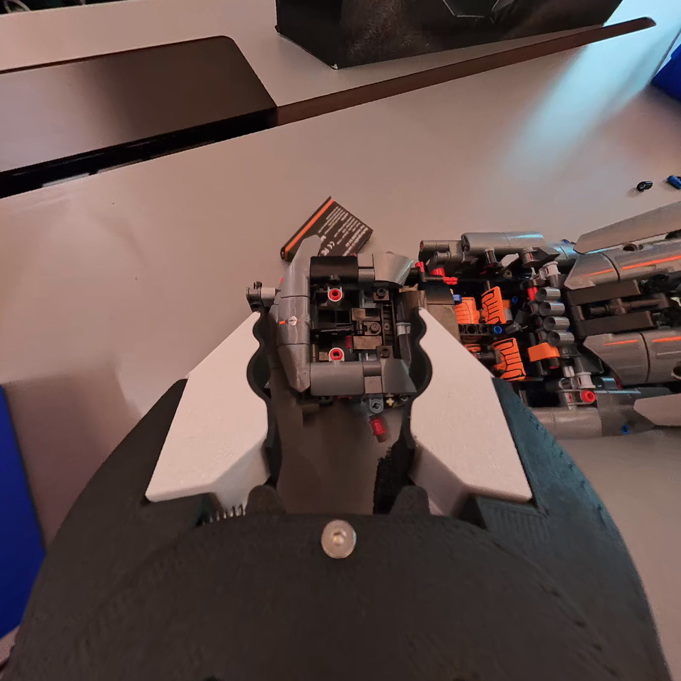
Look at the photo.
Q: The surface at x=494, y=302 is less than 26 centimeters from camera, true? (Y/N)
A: Y.
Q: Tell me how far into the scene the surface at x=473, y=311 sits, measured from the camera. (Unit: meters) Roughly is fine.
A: Around 0.17 meters.
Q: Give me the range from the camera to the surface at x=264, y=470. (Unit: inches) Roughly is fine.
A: Around 3 inches.
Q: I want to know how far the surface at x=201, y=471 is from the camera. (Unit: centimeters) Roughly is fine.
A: Around 6 centimeters.
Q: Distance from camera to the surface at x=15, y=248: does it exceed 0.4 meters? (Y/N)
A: N.
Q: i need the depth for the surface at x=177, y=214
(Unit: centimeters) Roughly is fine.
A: Around 20 centimeters.
